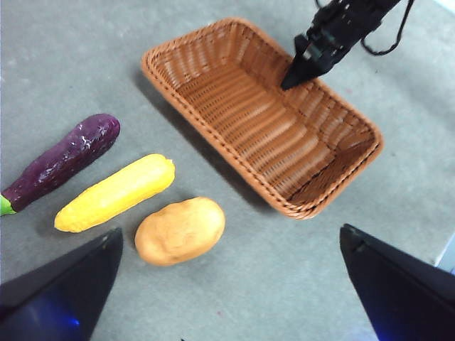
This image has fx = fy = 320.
Assuming camera axes x right, y down, z forward, what's the position vector of the potato with respect to the gripper fingertips, in centimeters?

(-5.2, 3.1, 18.0)

